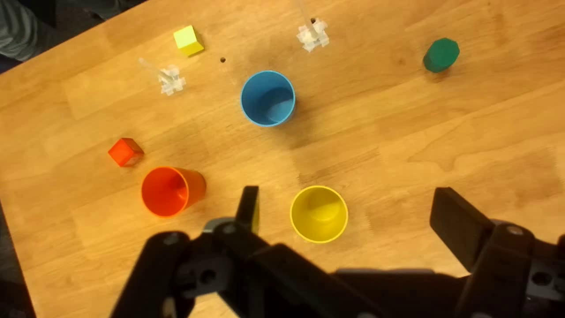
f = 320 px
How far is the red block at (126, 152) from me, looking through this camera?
Around 21.4 inches.
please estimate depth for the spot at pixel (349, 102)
Depth: 19.9 inches.
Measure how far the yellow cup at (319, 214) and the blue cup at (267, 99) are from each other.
8.0 inches or so.
